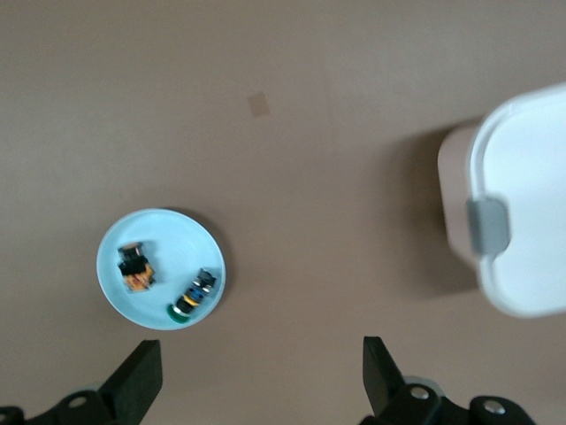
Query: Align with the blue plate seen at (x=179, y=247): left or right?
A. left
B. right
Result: A
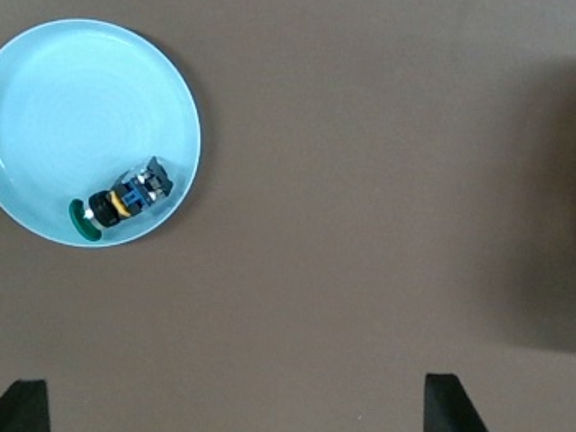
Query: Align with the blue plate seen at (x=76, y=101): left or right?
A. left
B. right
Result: A
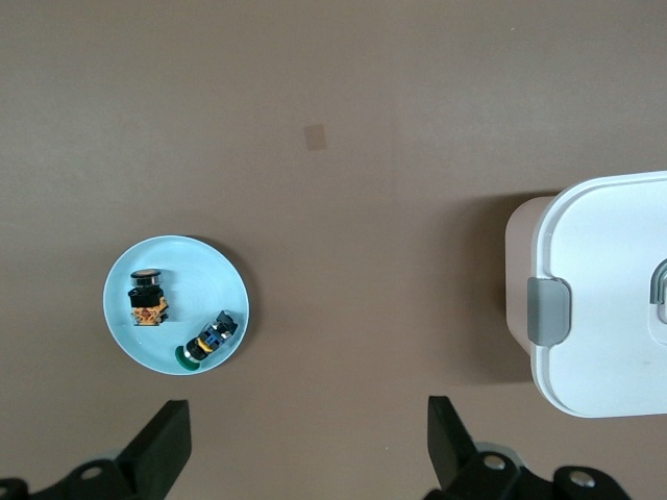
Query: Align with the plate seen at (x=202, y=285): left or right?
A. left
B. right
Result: A
